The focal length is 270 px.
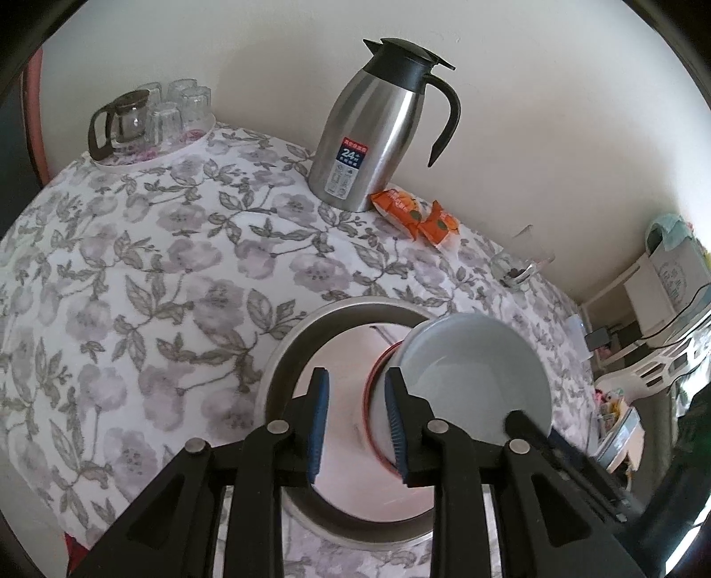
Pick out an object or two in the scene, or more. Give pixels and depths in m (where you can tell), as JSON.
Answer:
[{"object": "small pot", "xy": [129, 124]}, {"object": "steel thermos jug", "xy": [377, 129], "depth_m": 0.302}, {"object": "red-rimmed white bowl", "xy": [377, 426], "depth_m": 0.158}]

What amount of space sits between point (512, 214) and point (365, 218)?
0.359 meters

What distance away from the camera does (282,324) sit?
0.935ft

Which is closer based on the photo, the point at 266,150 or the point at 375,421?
the point at 375,421

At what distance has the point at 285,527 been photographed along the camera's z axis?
18.3cm

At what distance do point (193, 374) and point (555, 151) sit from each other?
0.692 metres

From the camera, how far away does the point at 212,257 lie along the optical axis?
0.292 metres

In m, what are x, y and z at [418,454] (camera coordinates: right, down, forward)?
(0.018, 0.042, 0.068)

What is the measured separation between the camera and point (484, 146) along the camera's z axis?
0.420m

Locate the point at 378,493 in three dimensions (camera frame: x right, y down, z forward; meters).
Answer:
(0.020, 0.153, 0.184)

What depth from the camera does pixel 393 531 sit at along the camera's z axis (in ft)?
0.540

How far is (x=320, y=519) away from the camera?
0.510 ft

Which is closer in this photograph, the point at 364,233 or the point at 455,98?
the point at 455,98

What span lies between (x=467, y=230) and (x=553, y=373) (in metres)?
0.341

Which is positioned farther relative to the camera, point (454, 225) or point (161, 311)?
point (454, 225)

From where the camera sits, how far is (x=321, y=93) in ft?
1.317

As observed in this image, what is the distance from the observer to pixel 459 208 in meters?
0.544

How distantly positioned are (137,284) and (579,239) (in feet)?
2.853
